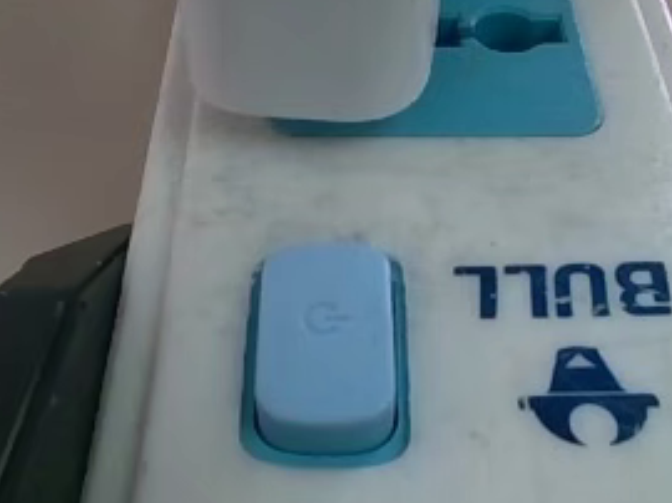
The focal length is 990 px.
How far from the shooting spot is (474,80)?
0.337ft

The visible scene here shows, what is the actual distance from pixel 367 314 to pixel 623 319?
2.2 centimetres

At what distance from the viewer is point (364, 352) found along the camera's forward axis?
0.259 ft

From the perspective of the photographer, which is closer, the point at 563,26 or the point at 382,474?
the point at 382,474

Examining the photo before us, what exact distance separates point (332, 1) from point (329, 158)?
0.020 m

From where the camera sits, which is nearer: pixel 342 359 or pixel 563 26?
pixel 342 359

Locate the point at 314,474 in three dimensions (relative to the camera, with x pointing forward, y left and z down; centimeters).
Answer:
(7.6, 0.2, 1.7)

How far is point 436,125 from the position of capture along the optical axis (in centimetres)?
9.9

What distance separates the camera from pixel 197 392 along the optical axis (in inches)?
3.15

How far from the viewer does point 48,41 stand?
0.480 ft

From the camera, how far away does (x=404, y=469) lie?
0.250ft

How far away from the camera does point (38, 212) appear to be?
126 millimetres

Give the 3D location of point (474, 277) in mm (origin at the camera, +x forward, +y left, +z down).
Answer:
(87, -12, 2)

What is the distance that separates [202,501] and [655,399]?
0.036 metres

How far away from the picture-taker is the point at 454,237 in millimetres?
90

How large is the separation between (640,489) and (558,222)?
0.087 ft

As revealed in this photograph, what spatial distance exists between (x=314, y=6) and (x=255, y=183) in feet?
0.067

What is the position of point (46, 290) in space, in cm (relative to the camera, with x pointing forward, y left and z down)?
(8.3, 2.5, 0.3)

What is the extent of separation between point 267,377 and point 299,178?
0.079ft

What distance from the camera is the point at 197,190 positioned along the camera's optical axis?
0.311ft
